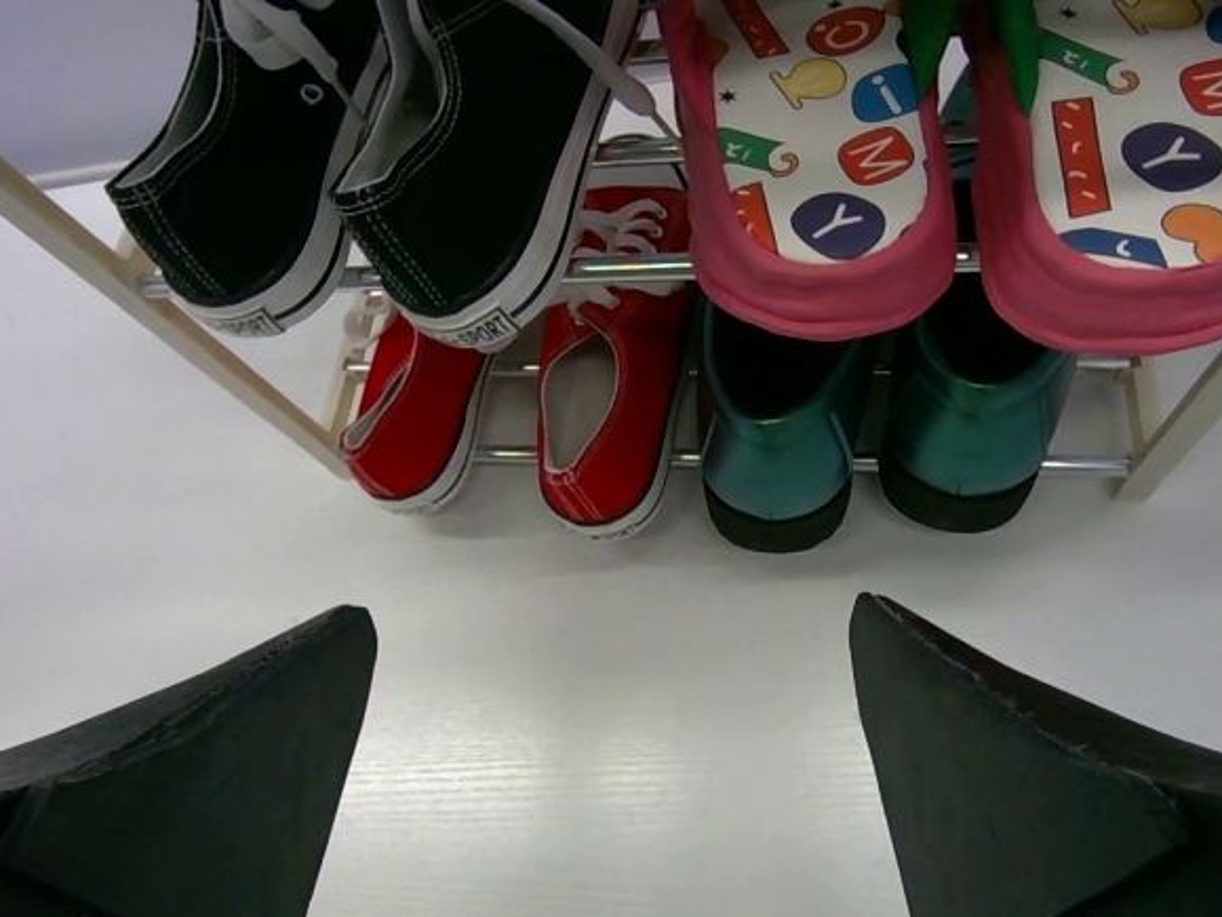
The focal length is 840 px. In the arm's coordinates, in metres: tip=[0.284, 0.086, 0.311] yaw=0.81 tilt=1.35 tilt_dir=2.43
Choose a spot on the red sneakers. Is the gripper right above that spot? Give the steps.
Red sneakers: at (595, 403)
Spot straight below the gripper: (754, 813)
Gap right in the picture ≈ -0.052 m
Gap up in the picture ≈ 0.174 m
Picture right, in the arm's axes = (cos(yaw), sin(yaw)) = (cos(0.81), sin(0.81)) = (0.689, 0.724)
Picture up, in the arm's axes = (-sin(yaw), cos(yaw)) = (-0.724, 0.689)
Move = gap right × picture right + gap up × picture up = -0.052 × (0.689, 0.724) + 0.174 × (-0.724, 0.689) = (-0.162, 0.082) m
New position = tip + move = (0.284, 0.086) + (-0.162, 0.082) = (0.122, 0.168) m
Length of the move = √((-0.162)² + 0.082²) = 0.182 m
Lined up (within 0.02 m)? 0.182 ≥ 0.02, so no
